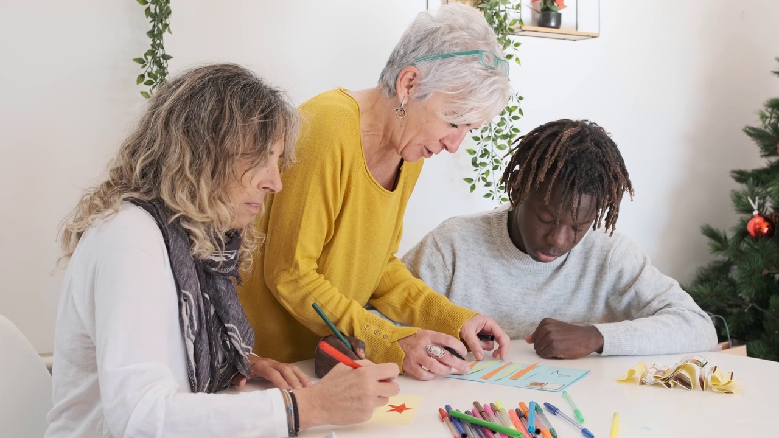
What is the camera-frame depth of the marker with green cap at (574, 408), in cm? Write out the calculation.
Opposite edges: (563, 390), (583, 423)
True span across the line of sight ≈ 6.5 cm
Span in the image = sqrt((583 - 563)^2 + (423 - 390)^2) = 39 px
Focal length ≈ 700 px
Distance = focal length * true span / span in the image = 700 * 6.5 / 39 = 116.7 cm
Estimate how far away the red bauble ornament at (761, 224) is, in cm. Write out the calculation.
Opposite edges: (746, 227), (774, 227)
True span across the line of sight ≈ 11.5 cm
Span in the image = 774 - 746 = 28 px
Distance = focal length * true span / span in the image = 700 * 11.5 / 28 = 287.5 cm
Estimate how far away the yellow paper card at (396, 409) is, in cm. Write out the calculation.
Opposite edges: (367, 421), (419, 397)
True span across the line of sight ≈ 9.6 cm
Span in the image = sqrt((419 - 367)^2 + (421 - 397)^2) = 57 px
Distance = focal length * true span / span in the image = 700 * 9.6 / 57 = 117.9 cm
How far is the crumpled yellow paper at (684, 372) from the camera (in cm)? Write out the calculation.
Opposite edges: (621, 376), (738, 388)
True span across the line of sight ≈ 22.4 cm
Span in the image = sqrt((738 - 621)^2 + (388 - 376)^2) = 118 px
Distance = focal length * true span / span in the image = 700 * 22.4 / 118 = 132.9 cm
